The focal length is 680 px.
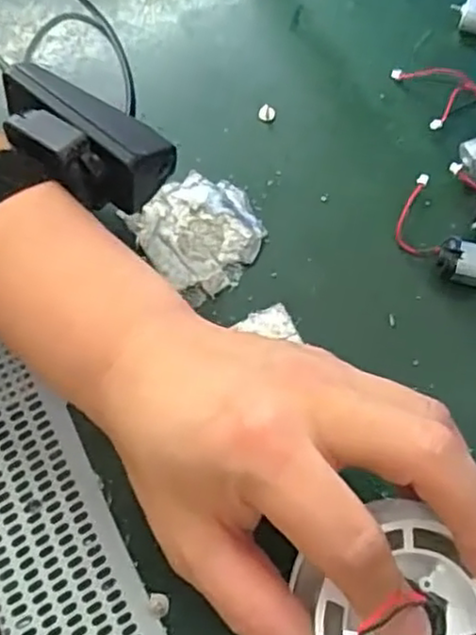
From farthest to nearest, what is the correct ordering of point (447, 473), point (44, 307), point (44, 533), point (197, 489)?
point (44, 533) → point (44, 307) → point (197, 489) → point (447, 473)

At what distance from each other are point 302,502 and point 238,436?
0.077ft

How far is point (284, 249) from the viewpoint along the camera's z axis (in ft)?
1.042

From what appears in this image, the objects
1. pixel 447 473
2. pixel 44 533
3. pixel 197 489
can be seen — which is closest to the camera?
pixel 447 473

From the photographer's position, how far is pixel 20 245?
0.793 ft

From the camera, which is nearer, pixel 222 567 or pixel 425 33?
pixel 222 567

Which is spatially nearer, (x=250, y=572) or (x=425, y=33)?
(x=250, y=572)

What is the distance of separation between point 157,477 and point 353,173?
0.187m

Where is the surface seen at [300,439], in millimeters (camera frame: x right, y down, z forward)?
(17, 32, 182)

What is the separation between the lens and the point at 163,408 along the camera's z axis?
0.205 meters

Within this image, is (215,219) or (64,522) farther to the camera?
(215,219)

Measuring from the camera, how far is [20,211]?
250mm

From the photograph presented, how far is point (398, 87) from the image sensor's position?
333mm

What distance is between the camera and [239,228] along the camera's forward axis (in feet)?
1.038

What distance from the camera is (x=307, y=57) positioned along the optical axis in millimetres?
359

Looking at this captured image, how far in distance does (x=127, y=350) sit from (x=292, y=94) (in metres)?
0.189

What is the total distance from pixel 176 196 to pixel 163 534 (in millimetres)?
169

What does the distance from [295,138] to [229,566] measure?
0.216 m

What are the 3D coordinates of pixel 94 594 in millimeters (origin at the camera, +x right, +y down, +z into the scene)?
(-53, 103, 273)

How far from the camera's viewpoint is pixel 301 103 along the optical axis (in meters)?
0.344

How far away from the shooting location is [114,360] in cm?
22.3

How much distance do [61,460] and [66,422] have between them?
0.015 metres

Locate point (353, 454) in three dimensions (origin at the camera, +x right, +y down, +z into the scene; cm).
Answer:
(3.1, 3.6, 18.3)
